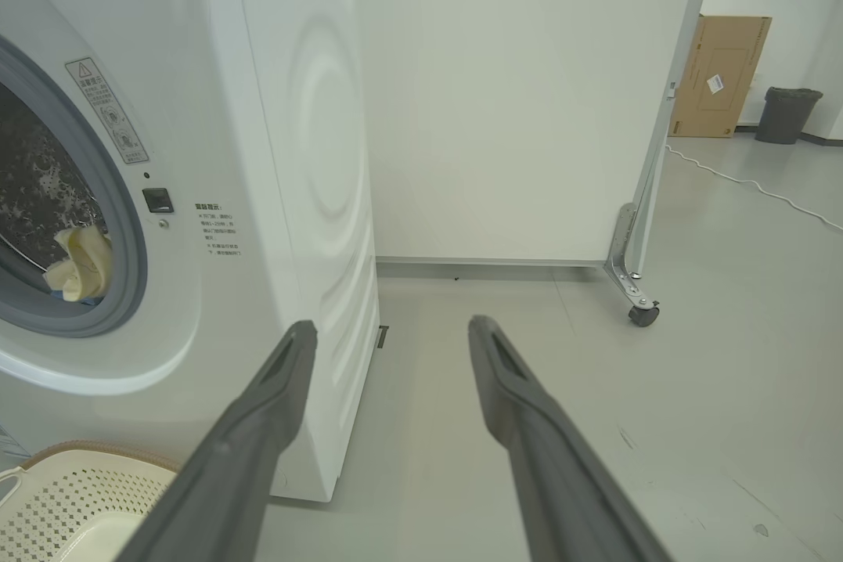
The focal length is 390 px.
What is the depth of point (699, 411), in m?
0.670
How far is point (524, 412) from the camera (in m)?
0.081
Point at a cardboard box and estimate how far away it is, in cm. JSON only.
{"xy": [715, 77], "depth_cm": 211.9}
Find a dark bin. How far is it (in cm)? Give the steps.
Position in the image: (786, 115)
Opposite edges: (763, 109), (806, 120)
Size in the image = √((806 - 763)² + (120 - 109)²) = 44 px
Real size ≈ 25.6 cm
Distance = focal length · real size / size in the image = 390 · 25.6 / 44 = 226.9 cm
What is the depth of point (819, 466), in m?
0.564
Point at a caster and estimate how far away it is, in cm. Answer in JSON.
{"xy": [639, 315], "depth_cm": 86.8}
